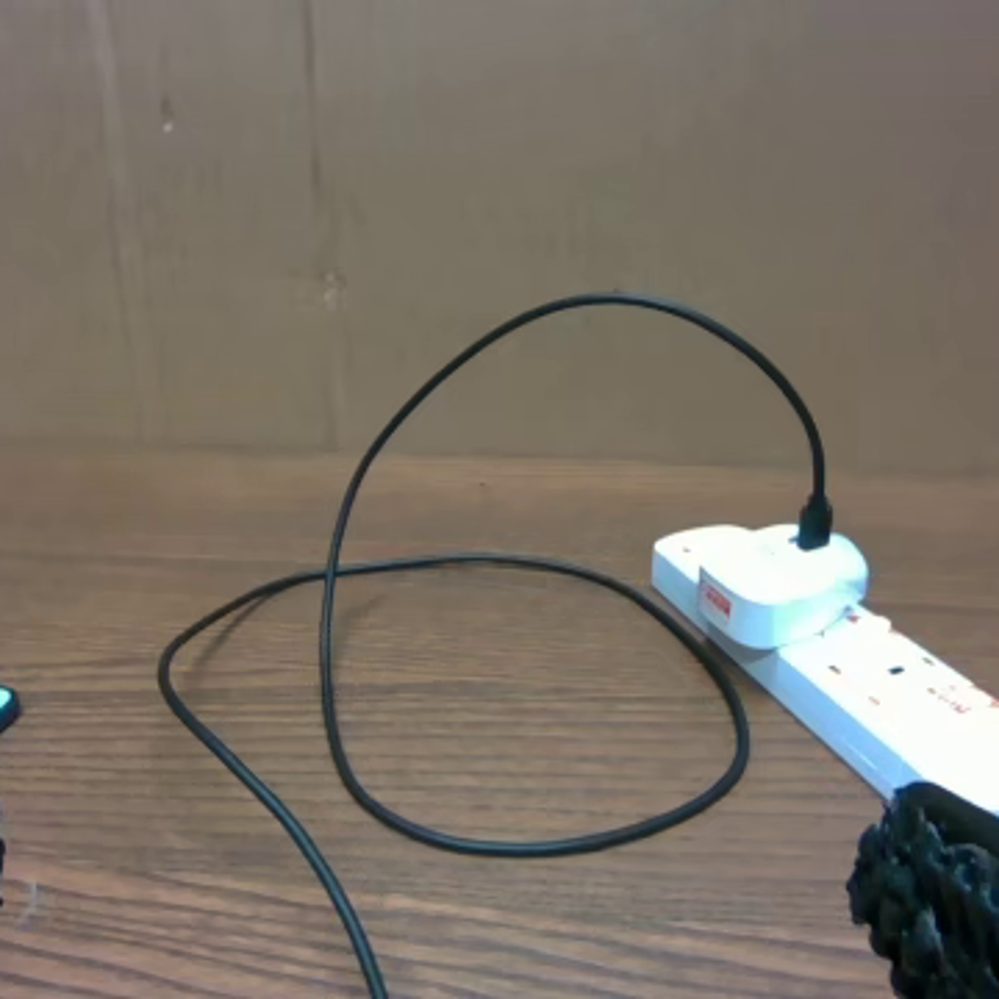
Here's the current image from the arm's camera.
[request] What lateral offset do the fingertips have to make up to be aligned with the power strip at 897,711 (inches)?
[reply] 6.7 in right
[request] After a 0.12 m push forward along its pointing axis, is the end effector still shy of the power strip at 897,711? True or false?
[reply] true
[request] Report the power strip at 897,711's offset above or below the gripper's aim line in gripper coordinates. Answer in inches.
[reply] 5.8 in down
